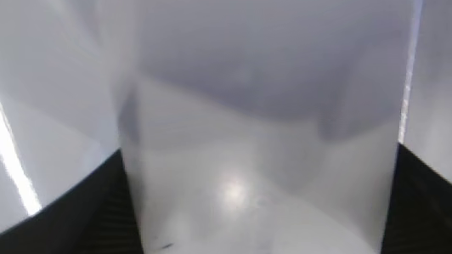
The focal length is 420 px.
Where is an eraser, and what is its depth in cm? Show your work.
Location: (259, 95)
Edge pixels: (116, 106), (400, 106)
Span in pixels = 400 − 116 = 284 px
True span ≈ 6.1 cm
Distance = focal length × true span ÷ span in pixels = 420 × 6.1 ÷ 284 = 9.0 cm
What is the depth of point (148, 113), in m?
0.090
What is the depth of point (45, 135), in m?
0.137
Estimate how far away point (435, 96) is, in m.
0.143
